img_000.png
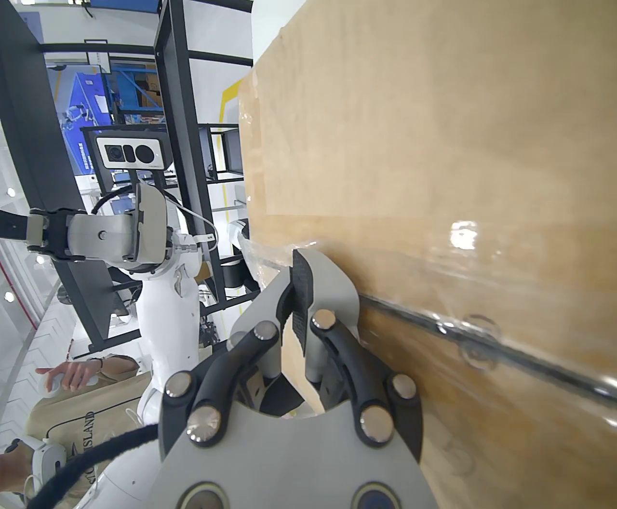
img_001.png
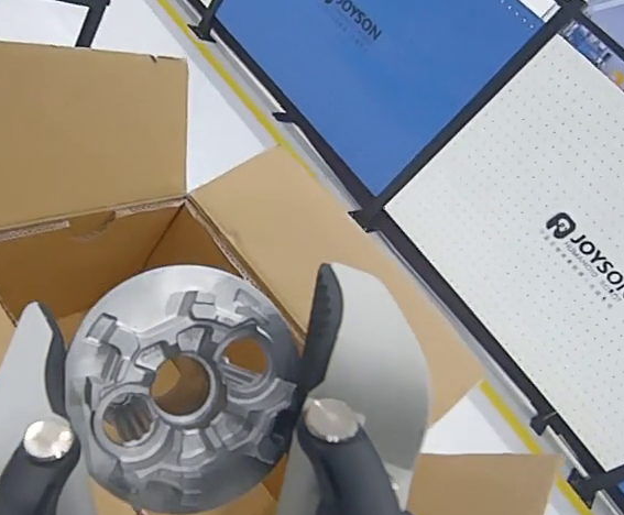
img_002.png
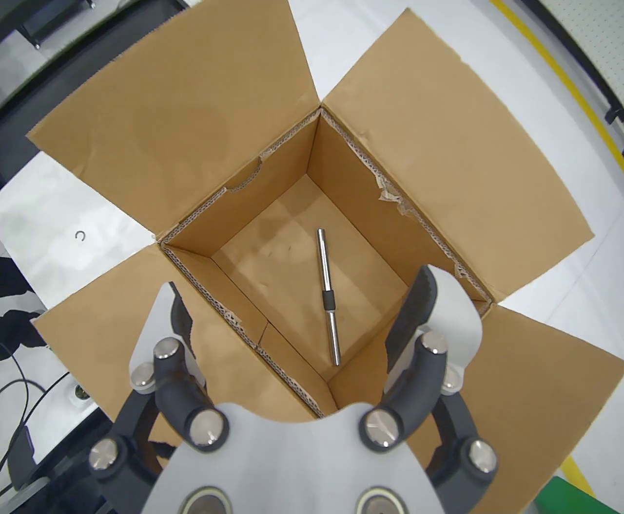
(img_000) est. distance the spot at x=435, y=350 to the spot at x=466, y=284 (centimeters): 2.9
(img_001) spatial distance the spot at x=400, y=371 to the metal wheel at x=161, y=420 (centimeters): 4.9
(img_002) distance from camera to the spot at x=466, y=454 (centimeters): 6.5
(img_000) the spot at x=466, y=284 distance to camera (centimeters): 6.9
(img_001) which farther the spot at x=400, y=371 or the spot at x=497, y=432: spot at x=497, y=432
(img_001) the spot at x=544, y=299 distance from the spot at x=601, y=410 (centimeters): 45.8
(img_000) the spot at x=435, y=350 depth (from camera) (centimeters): 8.3
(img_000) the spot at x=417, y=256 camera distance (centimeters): 8.0
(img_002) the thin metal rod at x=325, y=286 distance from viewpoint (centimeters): 38.2
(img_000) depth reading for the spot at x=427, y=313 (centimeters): 8.2
